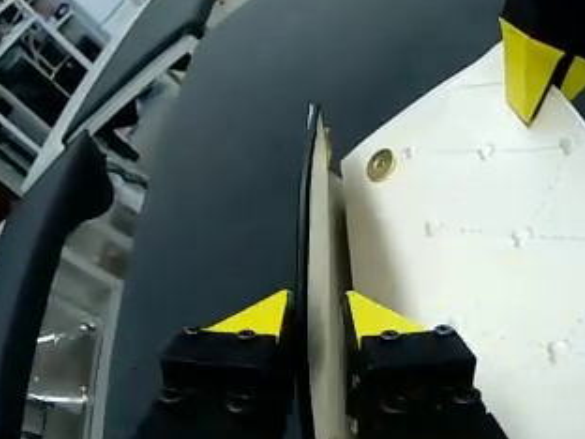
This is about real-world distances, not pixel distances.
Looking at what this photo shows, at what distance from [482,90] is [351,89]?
0.175m

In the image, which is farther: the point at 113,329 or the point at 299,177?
the point at 113,329

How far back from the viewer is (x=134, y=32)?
163.3 centimetres

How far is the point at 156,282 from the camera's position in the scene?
37.5cm

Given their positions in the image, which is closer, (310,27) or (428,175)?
(428,175)

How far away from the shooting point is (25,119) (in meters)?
2.848

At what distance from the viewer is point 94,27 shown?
4.108 metres

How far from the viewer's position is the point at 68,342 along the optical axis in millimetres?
1814

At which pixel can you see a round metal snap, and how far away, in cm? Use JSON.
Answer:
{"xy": [383, 164], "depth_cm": 20.6}

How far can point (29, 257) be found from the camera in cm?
79.3

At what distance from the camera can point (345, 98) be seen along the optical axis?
1.091ft

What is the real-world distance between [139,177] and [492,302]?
127.1 centimetres

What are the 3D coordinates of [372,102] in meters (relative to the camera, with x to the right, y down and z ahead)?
(0.064, -0.094, 0.307)

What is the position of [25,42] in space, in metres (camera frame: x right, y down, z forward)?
(-2.973, -1.769, 3.293)

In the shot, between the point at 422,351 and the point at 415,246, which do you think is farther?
the point at 415,246

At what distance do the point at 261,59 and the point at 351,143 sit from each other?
0.259 meters

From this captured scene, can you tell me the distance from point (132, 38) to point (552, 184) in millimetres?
1809

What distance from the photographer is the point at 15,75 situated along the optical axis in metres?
3.099
